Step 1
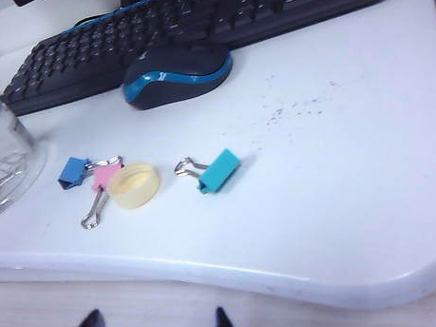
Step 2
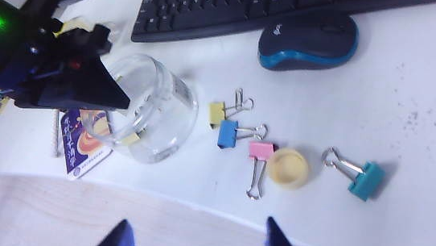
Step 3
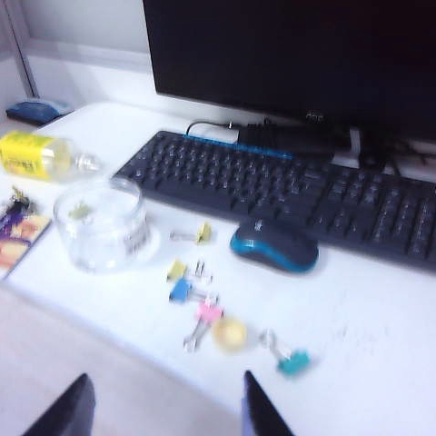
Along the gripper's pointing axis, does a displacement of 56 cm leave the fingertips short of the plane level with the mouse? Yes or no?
No.
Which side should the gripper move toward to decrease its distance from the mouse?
Right.
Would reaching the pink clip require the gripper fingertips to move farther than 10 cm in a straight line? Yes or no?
Yes.
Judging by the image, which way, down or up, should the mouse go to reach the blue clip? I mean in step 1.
Down.
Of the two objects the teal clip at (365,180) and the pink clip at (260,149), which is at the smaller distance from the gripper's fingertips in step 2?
The teal clip.
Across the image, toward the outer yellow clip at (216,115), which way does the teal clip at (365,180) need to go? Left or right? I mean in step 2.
Left.
